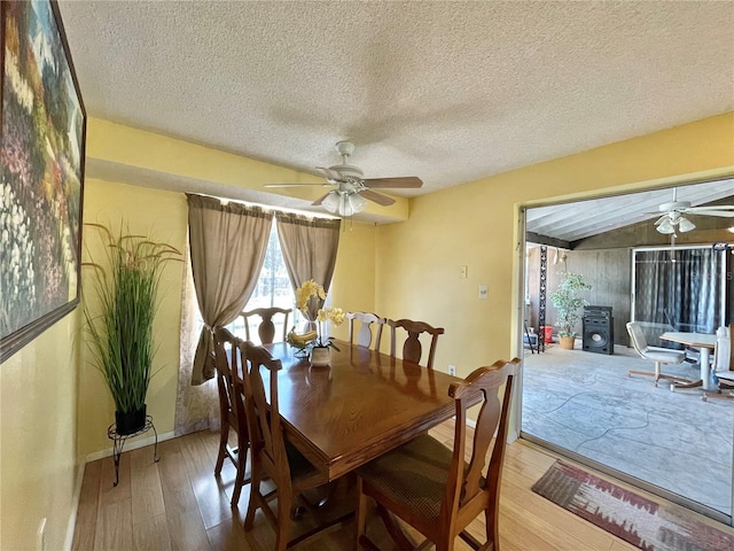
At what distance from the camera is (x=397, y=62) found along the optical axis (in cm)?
137

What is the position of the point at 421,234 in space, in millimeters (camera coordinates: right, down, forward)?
(653, -488, 3545)

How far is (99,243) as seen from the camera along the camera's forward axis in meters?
2.28

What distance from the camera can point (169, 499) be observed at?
187cm

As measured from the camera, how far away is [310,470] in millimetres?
1464

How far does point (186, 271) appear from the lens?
267 cm

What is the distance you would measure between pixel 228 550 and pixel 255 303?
2.00 meters

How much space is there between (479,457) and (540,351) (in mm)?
4568

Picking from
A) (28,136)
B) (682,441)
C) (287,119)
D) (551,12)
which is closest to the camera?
(28,136)

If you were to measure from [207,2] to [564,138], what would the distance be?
221 cm

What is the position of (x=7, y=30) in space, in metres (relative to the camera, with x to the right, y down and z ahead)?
(-0.79, -0.54, 0.65)

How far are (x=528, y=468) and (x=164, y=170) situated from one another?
3487 mm

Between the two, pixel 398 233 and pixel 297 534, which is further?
pixel 398 233

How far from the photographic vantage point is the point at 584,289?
3594mm

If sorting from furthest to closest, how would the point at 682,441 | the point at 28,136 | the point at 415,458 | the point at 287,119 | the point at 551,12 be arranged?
the point at 682,441 > the point at 287,119 > the point at 415,458 > the point at 551,12 > the point at 28,136

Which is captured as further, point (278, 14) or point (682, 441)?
point (682, 441)

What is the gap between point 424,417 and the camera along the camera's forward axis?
135cm

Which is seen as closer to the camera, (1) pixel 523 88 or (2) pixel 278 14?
(2) pixel 278 14

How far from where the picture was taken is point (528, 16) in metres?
1.12

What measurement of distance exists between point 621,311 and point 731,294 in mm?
1031

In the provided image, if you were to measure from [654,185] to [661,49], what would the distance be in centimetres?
105

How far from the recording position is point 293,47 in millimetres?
1295

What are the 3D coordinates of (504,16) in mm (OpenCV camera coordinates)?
(521, -983, 1124)
